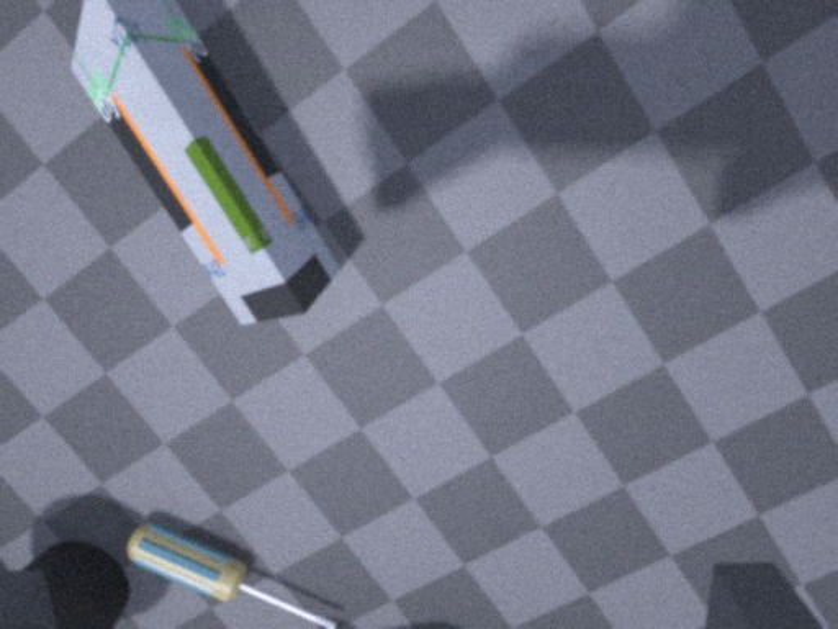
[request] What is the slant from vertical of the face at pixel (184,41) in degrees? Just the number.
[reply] 0
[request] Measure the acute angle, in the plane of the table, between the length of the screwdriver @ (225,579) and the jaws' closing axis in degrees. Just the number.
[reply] 26
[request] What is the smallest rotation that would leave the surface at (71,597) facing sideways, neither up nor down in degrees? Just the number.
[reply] 7
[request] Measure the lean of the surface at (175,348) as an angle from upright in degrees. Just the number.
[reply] 90
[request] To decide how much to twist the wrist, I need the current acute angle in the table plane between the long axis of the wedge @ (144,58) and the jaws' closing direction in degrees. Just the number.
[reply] 61
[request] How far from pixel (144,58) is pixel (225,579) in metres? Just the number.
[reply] 0.223
